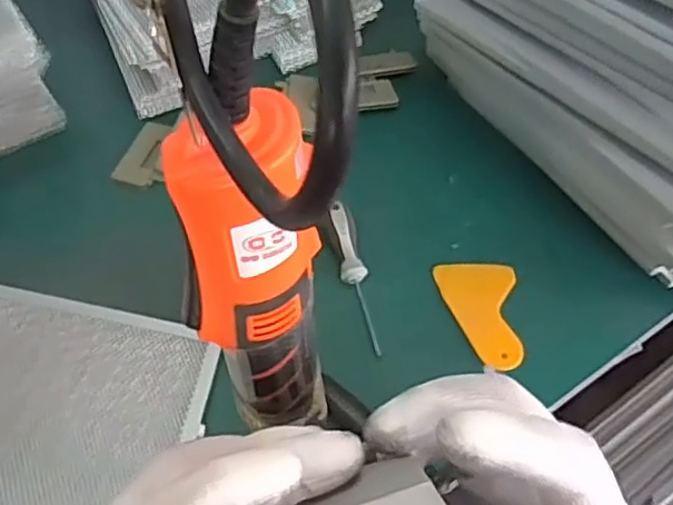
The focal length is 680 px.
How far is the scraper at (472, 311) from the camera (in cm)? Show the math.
Opposite edges: (495, 264), (495, 371)
Real span across the line of sight ≈ 9.4 cm
Span in pixels = 371 − 264 = 107 px
Depth = focal length × real span / span in pixels = 680 × 9.4 / 107 = 59.7 cm
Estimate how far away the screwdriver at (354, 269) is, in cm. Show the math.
Opposite edges: (332, 205), (380, 357)
Real span across the line of sight ≈ 14.3 cm
Span in pixels = √((380 − 332)² + (357 − 205)²) = 159 px
Depth = focal length × real span / span in pixels = 680 × 14.3 / 159 = 61.2 cm
